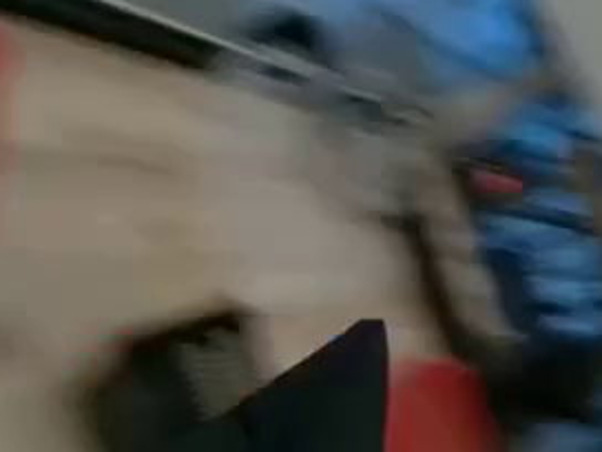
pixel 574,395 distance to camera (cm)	70.1
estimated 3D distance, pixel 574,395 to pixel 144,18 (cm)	53.0
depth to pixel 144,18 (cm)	58.2
